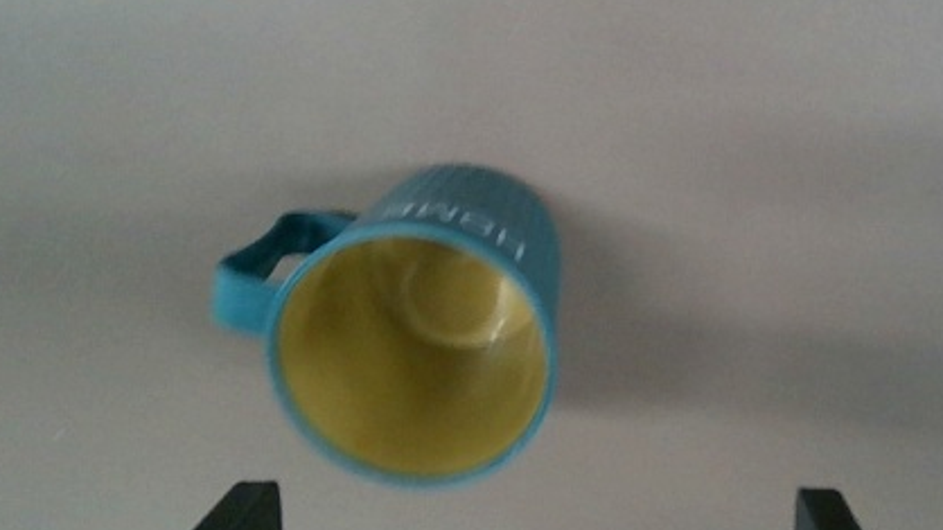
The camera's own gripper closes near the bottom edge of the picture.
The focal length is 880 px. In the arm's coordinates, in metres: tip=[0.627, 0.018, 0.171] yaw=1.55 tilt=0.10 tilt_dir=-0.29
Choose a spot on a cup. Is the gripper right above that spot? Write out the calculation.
Cup: pixel (425, 328)
Spot straight below the gripper: (582, 246)
Offset right in the picture ≈ -0.062 m
Offset up in the picture ≈ -0.032 m
Picture right, in the arm's axes = (cos(yaw), sin(yaw)) = (cos(1.55), sin(1.55)) = (0.021, 1.000)
Picture up, in the arm's axes = (-sin(yaw), cos(yaw)) = (-1.000, 0.021)
Move = offset right · picture right + offset up · picture up = -0.062 · (0.021, 1.000) + (-0.032) · (-1.000, 0.021) = (0.031, -0.063) m
New position = tip + move = (0.627, 0.018) + (0.031, -0.063) = (0.658, -0.045) m
Distance to move = √(0.031² + (-0.063)²) = 0.070 m
Lined up (within 0.02 m)? 0.070 ≥ 0.02, so no
